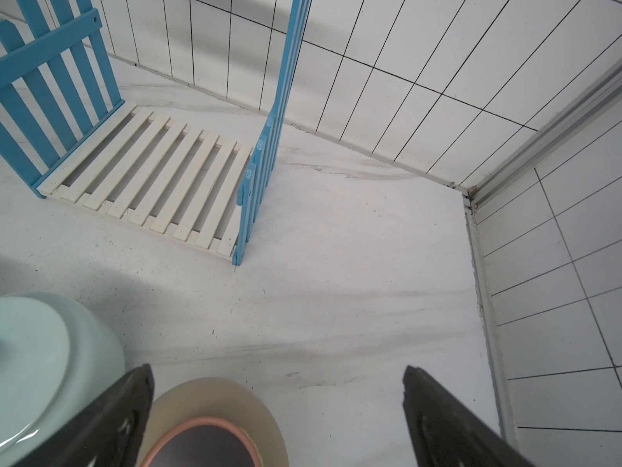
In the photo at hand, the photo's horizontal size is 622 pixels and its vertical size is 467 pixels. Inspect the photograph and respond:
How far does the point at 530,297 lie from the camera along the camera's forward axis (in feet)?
1.558

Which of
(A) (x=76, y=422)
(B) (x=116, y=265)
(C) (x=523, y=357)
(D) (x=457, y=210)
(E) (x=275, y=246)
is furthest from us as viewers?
(D) (x=457, y=210)

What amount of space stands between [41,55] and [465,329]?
65.9 cm

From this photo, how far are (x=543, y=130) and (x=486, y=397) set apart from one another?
42.2cm

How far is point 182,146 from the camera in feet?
1.379

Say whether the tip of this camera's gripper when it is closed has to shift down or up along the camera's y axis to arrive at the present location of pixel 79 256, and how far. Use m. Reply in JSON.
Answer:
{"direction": "up", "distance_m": 0.024}

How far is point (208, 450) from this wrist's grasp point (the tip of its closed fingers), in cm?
9.2

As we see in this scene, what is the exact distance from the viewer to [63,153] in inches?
14.03

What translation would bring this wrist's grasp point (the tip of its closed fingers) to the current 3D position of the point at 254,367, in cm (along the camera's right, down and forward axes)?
(-5.6, 9.6, 20.6)

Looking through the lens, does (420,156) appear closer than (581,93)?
No

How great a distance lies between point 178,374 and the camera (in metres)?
0.271

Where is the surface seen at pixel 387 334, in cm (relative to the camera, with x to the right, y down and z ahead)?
(10.3, 13.0, 37.8)

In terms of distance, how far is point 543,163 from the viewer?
1.697 ft

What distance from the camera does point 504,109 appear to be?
497 millimetres

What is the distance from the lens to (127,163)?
378 mm

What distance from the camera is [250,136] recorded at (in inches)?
19.82

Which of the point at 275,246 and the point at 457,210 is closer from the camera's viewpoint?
the point at 275,246

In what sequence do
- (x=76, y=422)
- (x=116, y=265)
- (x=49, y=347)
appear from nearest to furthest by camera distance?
(x=76, y=422)
(x=49, y=347)
(x=116, y=265)

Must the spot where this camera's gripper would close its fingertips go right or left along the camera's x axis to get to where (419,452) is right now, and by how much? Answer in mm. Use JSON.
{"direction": "right", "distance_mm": 47}

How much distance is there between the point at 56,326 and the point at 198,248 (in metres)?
0.186

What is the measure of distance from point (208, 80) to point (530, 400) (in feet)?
2.538

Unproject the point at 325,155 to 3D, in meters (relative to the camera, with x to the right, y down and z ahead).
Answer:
(0.026, -0.148, 0.542)

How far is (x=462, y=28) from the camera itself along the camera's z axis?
420 millimetres

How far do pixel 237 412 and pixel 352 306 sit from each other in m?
0.236

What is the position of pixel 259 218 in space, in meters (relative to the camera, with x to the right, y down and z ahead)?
(-0.085, -0.023, 0.412)

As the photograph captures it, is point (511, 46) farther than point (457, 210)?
No

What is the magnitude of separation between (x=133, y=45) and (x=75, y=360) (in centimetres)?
62.8
